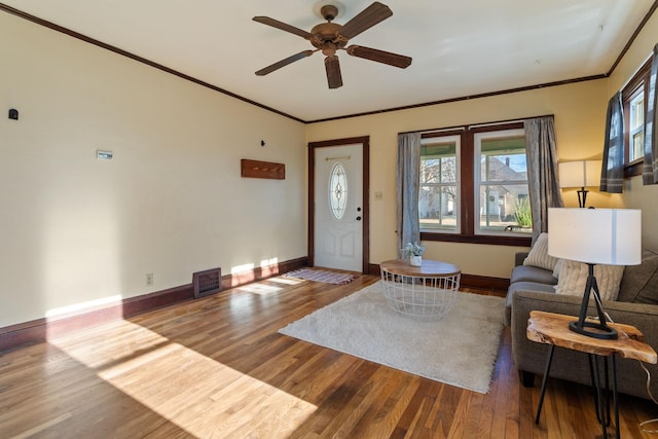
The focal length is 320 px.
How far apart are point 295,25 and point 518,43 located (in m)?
2.12

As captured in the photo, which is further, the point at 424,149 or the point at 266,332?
the point at 424,149

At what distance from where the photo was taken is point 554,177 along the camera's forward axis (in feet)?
13.2

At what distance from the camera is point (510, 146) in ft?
14.5

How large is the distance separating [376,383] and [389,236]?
3.30 meters

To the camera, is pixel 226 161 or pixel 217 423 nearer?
pixel 217 423

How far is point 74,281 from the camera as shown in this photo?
9.85 feet

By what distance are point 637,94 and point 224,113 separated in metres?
4.56

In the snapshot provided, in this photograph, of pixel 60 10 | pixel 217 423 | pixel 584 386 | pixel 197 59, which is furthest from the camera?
pixel 197 59

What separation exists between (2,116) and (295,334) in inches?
117

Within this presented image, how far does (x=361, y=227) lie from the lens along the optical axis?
18.2ft

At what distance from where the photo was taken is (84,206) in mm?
3064

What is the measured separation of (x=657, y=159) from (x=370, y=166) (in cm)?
360

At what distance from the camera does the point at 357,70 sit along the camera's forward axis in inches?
146

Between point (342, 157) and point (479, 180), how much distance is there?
225cm

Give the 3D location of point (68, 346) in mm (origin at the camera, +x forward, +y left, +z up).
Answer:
(2658, 2134, -1044)

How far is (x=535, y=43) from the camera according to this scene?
311 centimetres

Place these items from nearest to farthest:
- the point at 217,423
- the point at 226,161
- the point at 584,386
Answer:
the point at 217,423, the point at 584,386, the point at 226,161

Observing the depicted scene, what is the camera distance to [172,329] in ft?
9.95

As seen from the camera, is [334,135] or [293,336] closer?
[293,336]

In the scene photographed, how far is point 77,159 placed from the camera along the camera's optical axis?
119 inches

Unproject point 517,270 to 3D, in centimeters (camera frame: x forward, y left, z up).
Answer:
(339, -197, -54)

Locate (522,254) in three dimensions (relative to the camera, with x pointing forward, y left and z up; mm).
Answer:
(3963, -2365, -427)
